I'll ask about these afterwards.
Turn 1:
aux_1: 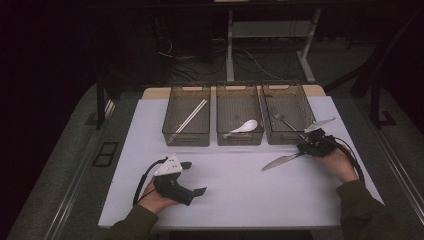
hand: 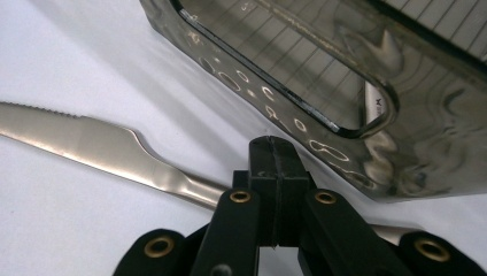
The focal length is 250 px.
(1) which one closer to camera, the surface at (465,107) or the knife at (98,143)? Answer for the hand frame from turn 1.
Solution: surface at (465,107)
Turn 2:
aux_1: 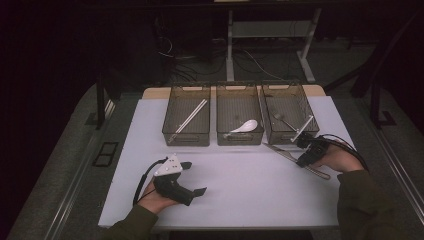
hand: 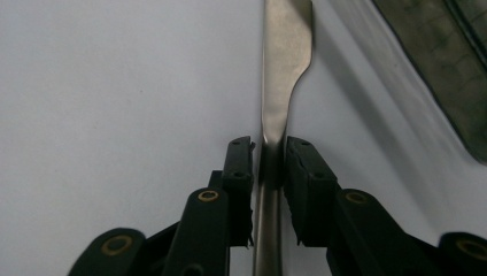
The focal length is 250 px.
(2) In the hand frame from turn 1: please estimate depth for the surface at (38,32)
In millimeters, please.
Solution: 129
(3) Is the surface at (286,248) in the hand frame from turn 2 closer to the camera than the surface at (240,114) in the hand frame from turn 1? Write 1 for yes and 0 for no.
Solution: 1
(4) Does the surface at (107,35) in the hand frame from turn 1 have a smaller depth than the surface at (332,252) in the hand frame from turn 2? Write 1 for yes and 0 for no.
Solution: 0
